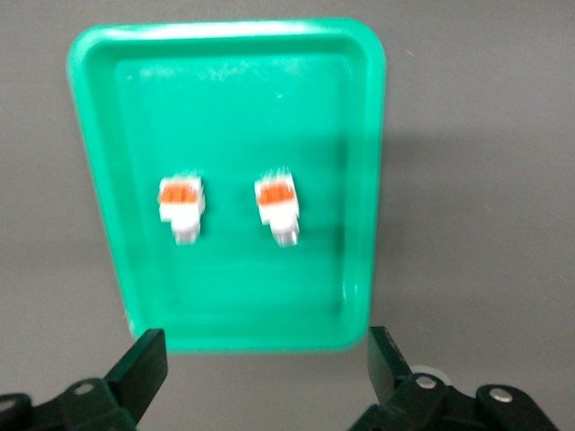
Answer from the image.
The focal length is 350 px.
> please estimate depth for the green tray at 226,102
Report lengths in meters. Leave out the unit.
0.320
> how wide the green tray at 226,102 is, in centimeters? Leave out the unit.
26.2
